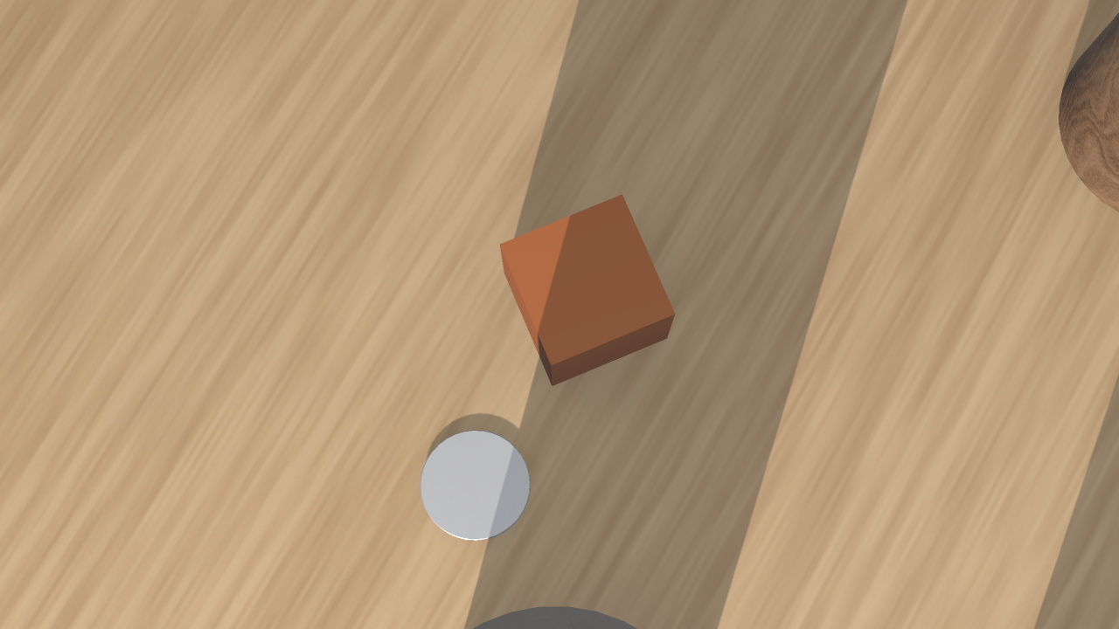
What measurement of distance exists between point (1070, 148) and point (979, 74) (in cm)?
2.9

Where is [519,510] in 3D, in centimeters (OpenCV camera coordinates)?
(-0.9, 4.5, 38.5)

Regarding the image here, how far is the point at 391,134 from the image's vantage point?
1.327 feet

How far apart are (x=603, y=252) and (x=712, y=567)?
3.08 inches

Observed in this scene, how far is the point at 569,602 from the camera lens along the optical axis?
38.3 cm

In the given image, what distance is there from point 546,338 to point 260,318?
0.075 meters

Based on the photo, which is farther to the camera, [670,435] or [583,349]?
[670,435]

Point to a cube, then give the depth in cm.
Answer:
(587,289), 36.7 cm

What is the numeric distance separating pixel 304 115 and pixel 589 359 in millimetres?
95

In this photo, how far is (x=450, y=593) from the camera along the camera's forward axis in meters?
0.383

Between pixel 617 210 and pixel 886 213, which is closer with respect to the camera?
pixel 617 210

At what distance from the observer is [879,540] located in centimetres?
38.5

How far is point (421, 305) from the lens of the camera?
0.396 m

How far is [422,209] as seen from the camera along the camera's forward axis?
1.315 feet

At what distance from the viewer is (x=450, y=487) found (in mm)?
386

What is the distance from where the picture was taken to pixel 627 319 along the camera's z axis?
365 millimetres

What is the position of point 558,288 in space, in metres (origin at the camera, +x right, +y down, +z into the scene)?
(0.000, -0.006, 0.367)
